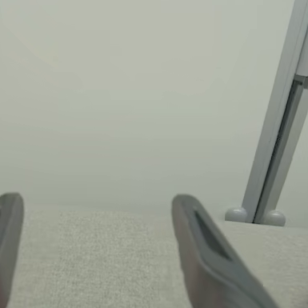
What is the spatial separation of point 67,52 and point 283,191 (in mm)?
455

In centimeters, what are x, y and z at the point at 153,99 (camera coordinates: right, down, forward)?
(-0.2, -8.9, 66.7)

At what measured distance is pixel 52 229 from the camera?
0.376 m

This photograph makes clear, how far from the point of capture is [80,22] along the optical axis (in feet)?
2.024

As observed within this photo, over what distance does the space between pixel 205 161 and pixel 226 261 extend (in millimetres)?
633

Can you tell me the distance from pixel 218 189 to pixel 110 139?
8.57 inches

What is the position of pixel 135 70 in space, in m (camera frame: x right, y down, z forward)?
(-0.031, -0.134, 0.649)

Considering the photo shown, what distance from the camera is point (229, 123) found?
2.258 ft

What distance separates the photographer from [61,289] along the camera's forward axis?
289mm

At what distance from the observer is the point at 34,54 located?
0.630 meters

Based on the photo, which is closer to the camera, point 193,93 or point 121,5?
point 121,5

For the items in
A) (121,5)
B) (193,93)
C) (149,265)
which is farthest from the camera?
(193,93)

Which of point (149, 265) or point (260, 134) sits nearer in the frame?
point (149, 265)

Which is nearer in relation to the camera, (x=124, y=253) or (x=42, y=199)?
(x=124, y=253)

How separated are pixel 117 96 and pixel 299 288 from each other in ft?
1.407

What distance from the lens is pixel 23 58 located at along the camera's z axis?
630 millimetres

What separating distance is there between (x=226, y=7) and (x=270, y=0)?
0.065m

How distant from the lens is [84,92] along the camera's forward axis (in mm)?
656

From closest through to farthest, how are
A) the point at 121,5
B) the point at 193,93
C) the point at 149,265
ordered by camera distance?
the point at 149,265, the point at 121,5, the point at 193,93

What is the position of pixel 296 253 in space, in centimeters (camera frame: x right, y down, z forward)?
(13.8, 9.8, 39.2)

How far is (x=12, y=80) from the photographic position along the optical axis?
0.641m

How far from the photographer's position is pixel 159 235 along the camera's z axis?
1.289ft

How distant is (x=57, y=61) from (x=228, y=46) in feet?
0.892
